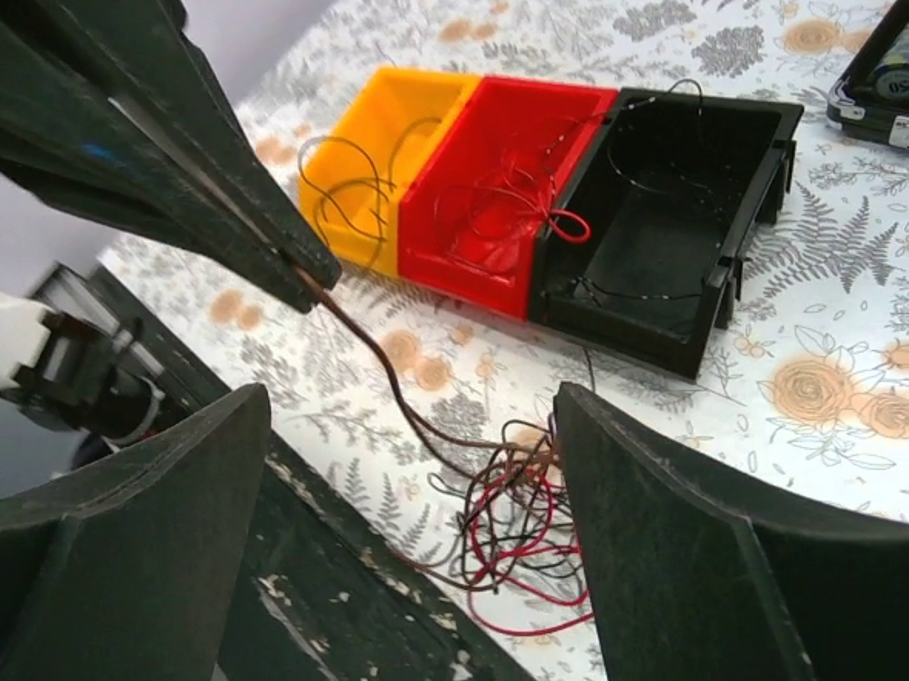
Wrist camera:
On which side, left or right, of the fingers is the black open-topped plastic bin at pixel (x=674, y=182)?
That's right.
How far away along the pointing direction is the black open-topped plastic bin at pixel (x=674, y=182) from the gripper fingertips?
Looks like 11.8in.
